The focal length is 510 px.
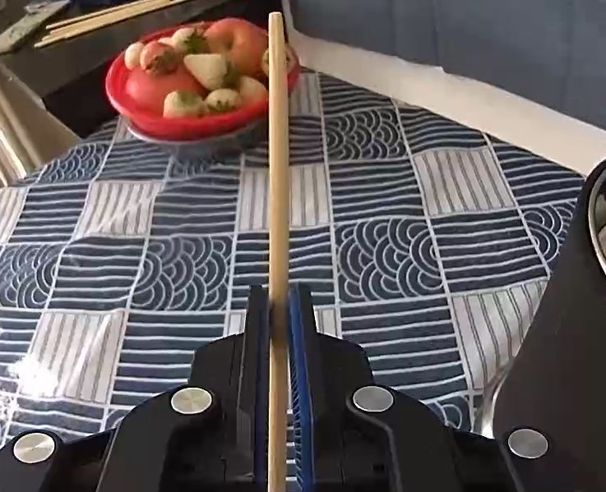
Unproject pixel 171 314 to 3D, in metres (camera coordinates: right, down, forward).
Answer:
(-0.090, 0.048, 0.340)

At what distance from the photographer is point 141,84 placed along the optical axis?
1.330 ft

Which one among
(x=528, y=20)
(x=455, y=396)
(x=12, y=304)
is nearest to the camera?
(x=455, y=396)

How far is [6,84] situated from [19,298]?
0.740 meters

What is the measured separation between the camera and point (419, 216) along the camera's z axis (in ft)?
1.242

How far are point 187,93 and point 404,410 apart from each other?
1.178 feet

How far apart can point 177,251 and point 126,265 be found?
0.042 meters

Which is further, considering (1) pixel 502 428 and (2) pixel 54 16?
(2) pixel 54 16

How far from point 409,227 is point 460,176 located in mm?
73

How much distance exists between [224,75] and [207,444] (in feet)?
1.212

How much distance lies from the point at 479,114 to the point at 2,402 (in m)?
0.472

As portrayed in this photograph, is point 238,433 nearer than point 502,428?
Yes

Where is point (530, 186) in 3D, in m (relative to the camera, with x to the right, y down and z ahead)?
(0.186, -0.044, 0.382)

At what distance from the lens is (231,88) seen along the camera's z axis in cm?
41.2

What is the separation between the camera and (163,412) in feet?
0.258

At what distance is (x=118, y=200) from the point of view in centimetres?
43.2

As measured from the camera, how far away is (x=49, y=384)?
305 millimetres

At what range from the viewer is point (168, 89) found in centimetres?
39.9

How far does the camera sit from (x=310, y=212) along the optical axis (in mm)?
394

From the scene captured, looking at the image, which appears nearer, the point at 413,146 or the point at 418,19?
the point at 413,146

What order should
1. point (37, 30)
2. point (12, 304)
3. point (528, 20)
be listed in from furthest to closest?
point (37, 30) → point (528, 20) → point (12, 304)

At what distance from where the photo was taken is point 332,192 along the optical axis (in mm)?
407

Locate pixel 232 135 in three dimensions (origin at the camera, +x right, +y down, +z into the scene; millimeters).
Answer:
(-59, -91, 412)
